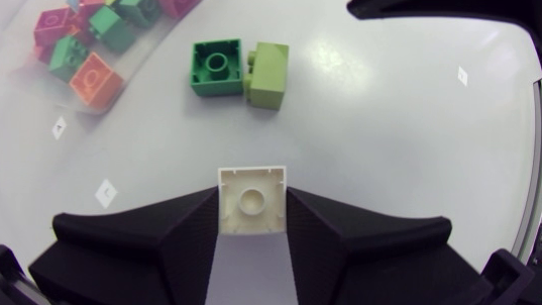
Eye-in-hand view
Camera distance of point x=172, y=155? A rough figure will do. Approx. 14 cm.
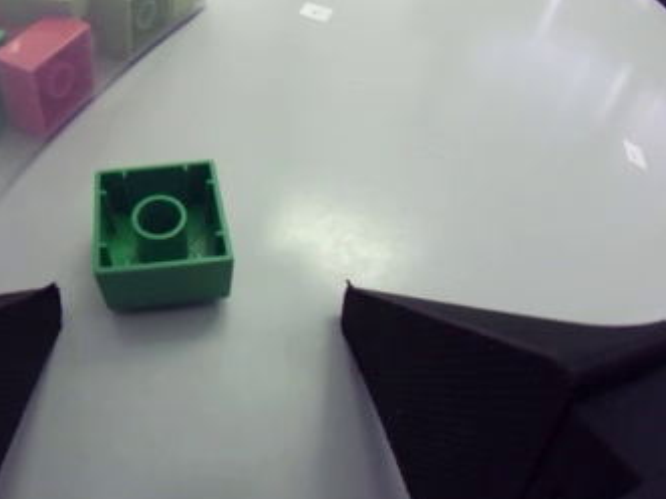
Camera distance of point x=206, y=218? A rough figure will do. Approx. 12 cm.
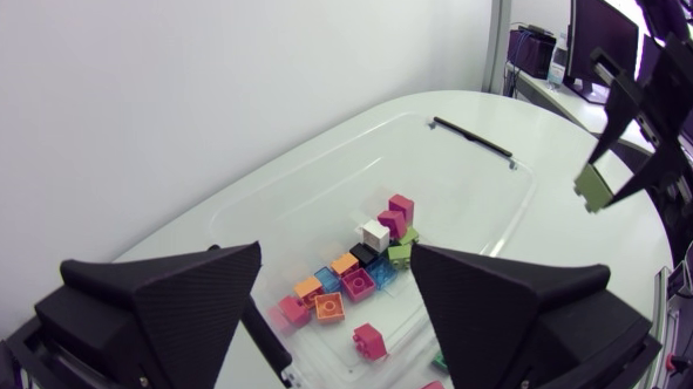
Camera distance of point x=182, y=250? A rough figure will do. Approx. 39 cm.
